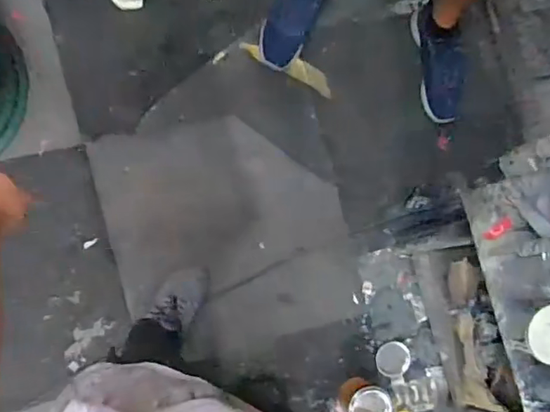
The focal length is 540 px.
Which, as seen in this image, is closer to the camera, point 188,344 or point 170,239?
point 188,344

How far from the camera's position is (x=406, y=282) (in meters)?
1.48

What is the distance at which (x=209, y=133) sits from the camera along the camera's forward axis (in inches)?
61.23

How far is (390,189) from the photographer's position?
1518 millimetres

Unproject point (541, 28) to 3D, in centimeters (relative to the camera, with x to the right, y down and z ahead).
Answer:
(82.8, -54.4, 173.6)

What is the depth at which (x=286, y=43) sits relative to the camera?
5.083ft

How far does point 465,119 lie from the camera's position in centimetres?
170.0

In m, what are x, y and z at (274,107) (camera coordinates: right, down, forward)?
(-0.001, -0.277, 1.581)

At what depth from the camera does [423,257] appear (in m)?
1.37

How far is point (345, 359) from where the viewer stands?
1464 mm

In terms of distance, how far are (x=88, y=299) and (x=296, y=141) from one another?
2.366 ft

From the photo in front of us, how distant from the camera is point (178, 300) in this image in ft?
4.43

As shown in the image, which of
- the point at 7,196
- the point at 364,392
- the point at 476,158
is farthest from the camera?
the point at 476,158

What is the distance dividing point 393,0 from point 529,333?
3.629ft

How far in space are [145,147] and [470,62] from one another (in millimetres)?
1019

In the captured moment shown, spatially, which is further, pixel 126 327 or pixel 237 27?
pixel 237 27

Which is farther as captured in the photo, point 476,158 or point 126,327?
point 476,158

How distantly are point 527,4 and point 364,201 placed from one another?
2.774 feet

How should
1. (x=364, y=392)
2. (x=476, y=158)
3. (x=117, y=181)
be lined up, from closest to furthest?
(x=364, y=392)
(x=117, y=181)
(x=476, y=158)

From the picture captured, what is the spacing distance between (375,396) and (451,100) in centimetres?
96.8

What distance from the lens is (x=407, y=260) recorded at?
4.784 ft

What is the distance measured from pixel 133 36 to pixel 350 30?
23.85 inches

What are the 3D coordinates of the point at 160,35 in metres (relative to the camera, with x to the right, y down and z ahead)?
(-0.302, -0.444, 1.497)
